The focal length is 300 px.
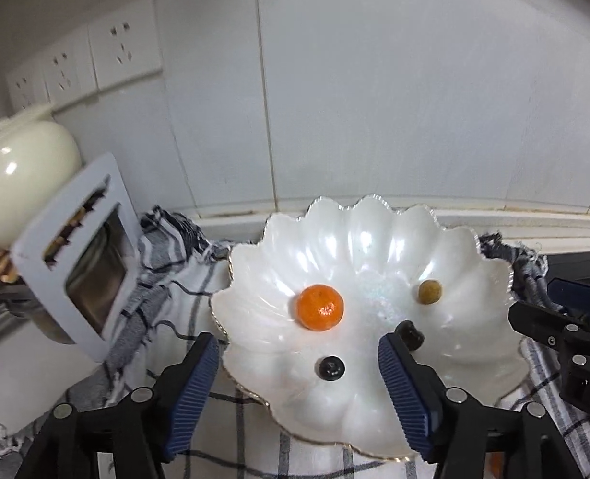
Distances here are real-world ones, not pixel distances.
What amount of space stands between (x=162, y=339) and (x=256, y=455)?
146 millimetres

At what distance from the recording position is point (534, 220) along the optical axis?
0.358m

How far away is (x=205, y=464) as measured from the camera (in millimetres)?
176

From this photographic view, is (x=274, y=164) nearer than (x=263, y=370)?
No

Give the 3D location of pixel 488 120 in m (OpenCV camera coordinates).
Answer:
(0.236, -0.152, 0.286)

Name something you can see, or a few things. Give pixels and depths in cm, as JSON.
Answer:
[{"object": "white toaster-like box", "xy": [80, 251], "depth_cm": 22.6}]

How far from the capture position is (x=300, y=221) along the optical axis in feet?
1.070

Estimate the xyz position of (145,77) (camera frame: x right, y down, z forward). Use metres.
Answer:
(-0.163, -0.181, 0.258)

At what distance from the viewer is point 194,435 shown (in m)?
0.196

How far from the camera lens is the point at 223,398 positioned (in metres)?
0.227

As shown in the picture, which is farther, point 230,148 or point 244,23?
point 230,148

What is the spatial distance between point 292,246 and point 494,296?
0.219 meters

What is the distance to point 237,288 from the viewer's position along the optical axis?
0.839ft

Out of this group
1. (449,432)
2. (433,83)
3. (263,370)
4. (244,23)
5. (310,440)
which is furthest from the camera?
(433,83)

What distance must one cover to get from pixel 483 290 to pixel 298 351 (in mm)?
199

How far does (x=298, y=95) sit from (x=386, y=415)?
1.022 ft

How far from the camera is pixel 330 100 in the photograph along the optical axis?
0.288 meters

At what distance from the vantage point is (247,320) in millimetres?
244
